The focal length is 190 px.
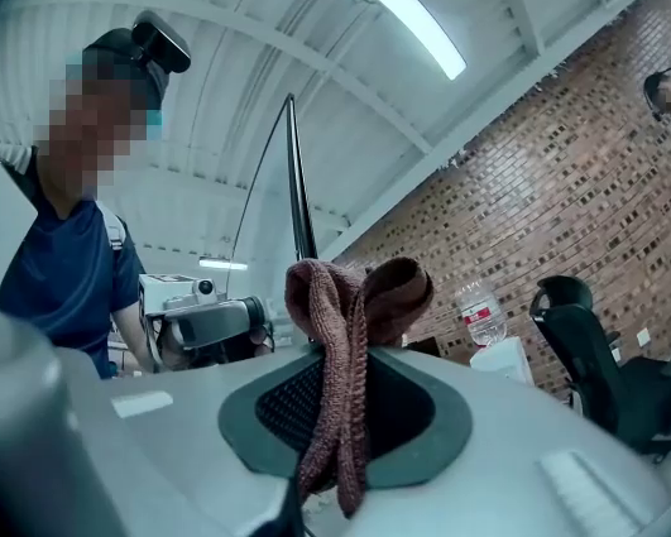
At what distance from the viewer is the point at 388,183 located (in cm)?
201.5

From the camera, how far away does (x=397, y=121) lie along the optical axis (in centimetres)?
132.4

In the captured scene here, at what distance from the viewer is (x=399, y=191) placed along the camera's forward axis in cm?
187.8

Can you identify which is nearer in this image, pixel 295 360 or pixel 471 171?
pixel 295 360

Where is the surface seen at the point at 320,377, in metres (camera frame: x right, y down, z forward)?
(-0.008, 0.054, 0.090)

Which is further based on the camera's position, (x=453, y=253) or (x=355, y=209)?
(x=355, y=209)

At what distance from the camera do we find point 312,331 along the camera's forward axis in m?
0.103

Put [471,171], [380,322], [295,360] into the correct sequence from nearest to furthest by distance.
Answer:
[295,360] < [380,322] < [471,171]

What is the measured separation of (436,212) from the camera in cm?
151.8

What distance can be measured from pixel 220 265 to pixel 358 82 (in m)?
2.374

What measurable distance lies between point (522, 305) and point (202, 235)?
3.293 meters

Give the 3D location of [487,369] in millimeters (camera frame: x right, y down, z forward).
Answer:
(827, 585, 825)

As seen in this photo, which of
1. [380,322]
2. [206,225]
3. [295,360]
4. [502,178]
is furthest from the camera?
[206,225]

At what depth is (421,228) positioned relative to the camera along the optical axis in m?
1.641

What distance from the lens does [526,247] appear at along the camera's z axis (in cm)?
92.6

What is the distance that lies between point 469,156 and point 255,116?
1799 mm

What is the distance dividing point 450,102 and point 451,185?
2.863ft

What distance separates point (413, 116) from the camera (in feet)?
4.547

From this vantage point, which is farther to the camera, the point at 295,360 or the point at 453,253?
the point at 453,253

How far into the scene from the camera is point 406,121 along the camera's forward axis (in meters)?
1.328

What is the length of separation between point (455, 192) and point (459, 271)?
2.211ft

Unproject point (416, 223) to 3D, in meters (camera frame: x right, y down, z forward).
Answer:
(0.770, -0.430, 1.691)

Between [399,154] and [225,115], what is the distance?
170.4 centimetres
